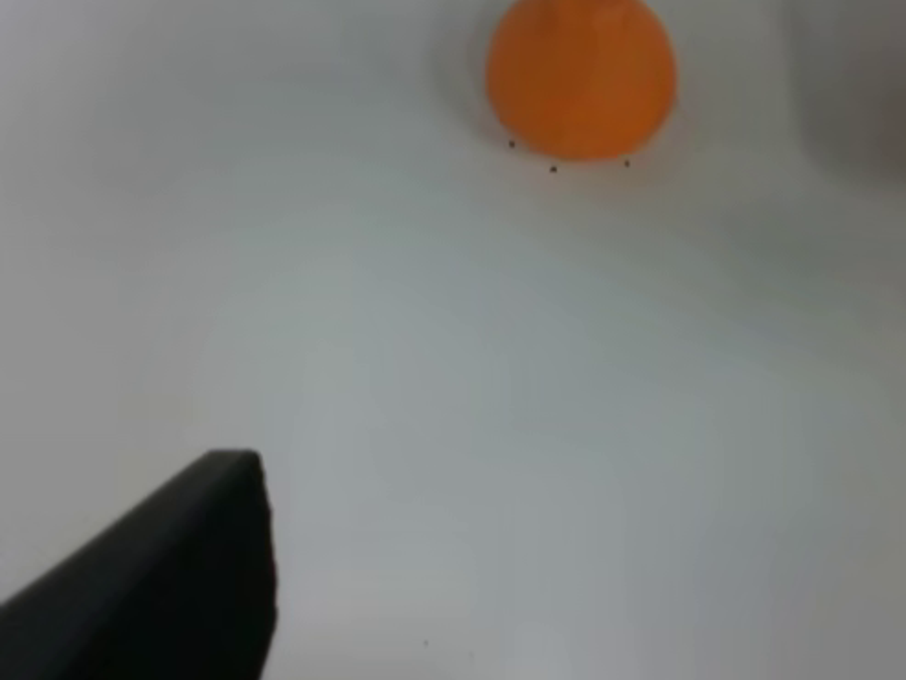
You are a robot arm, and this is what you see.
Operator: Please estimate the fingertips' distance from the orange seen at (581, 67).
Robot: 0.343 meters
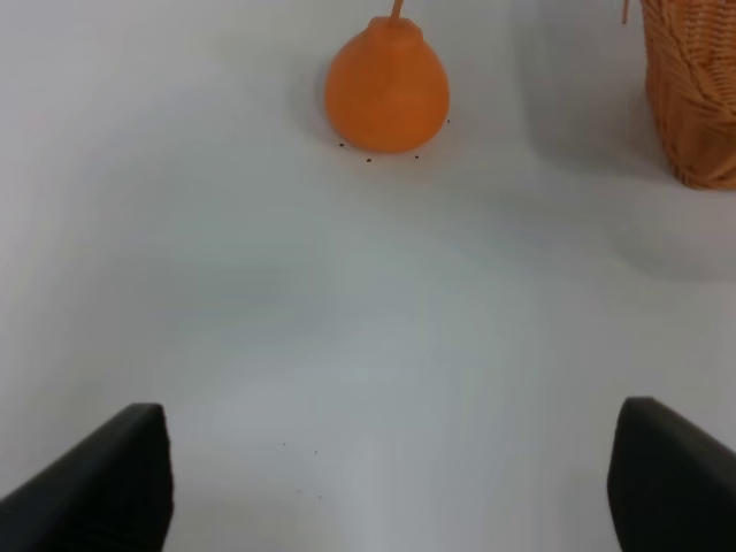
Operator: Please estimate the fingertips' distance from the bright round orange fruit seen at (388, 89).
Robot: 0.345 meters
